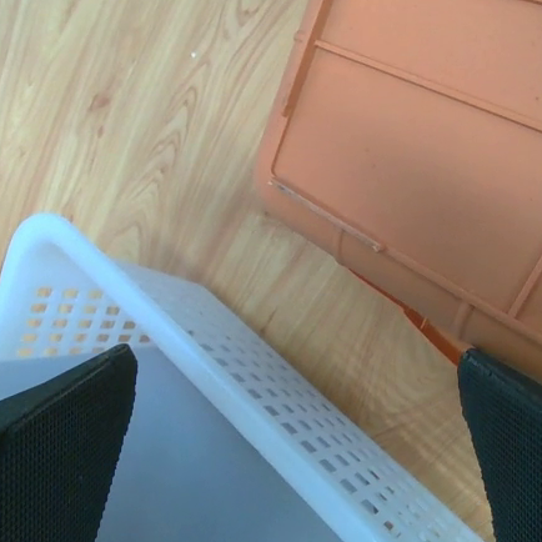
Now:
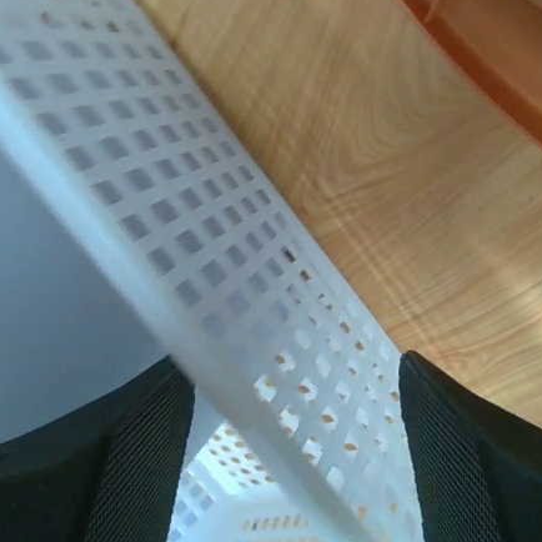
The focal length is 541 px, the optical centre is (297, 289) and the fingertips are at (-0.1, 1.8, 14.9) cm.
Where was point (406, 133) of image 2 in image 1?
[420, 390]
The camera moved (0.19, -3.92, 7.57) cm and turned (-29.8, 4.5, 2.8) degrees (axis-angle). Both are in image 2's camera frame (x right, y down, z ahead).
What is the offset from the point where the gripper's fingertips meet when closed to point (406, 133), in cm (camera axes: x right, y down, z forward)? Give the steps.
In image 1: (420, 390)
Lens distortion: small
Corrected for the turn = (420, 390) rotated by (29.8, -4.5, -2.8) degrees = (377, 95)
Shift in y = 95 − 133 = -38 px
Pixels from centre = 95 − 289 = -194 px
Depth = (focal length × move down − pixels from centre × move ahead) / shift = (541 × (-3.92) − (-194) × 7.57) / (-38) = (-2120.72 − (-1468.58)) / (-38) = -652.14 / (-38) = 17.2 cm
Right of the camera = (x − centre x) × depth / focal length = (406 − 297) × 17.2 / 541 = 3.5 cm
Down from the camera = (y − centre y) × depth / focal length = (133 − 289) × 17.2 / 541 = -5.0 cm
From the fingertips = (right, down, depth) − fingertips = (3.5, -5.0, 17.2) − (-0.1, 1.8, 14.9) = (3.6, -6.8, 2.3) cm
Between the fingers? no
